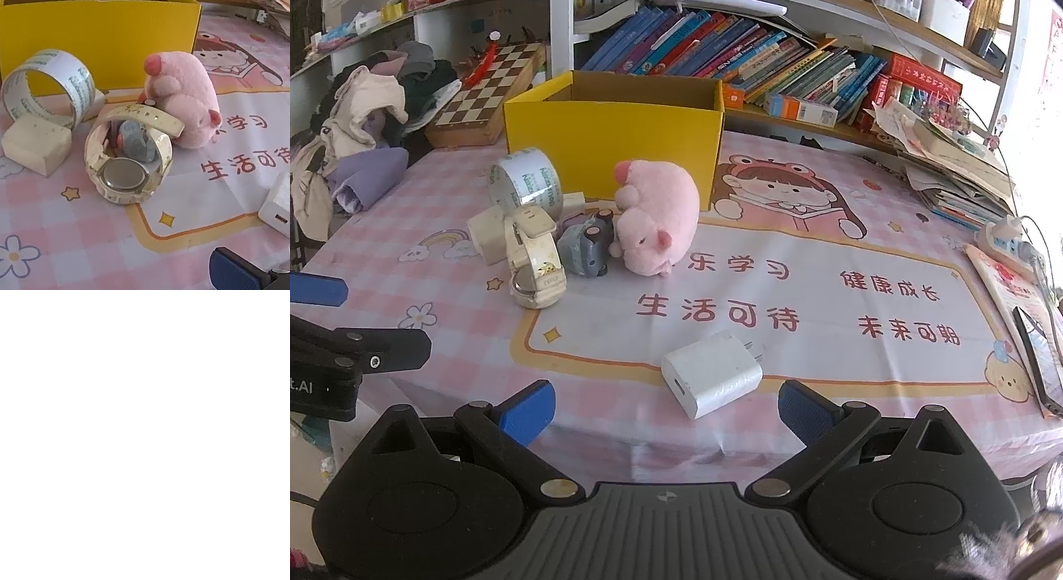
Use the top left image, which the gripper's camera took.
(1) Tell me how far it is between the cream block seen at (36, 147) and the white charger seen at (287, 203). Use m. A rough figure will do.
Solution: Just about 0.22 m.
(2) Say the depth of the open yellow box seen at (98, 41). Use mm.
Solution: It's roughly 352 mm from the lens.
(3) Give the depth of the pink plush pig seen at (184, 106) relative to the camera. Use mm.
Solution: Its depth is about 310 mm.
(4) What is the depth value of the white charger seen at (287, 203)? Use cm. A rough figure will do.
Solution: It's 27 cm away.
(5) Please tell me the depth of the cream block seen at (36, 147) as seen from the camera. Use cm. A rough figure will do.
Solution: It's 27 cm away.
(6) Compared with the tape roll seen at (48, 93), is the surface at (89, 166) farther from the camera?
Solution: No
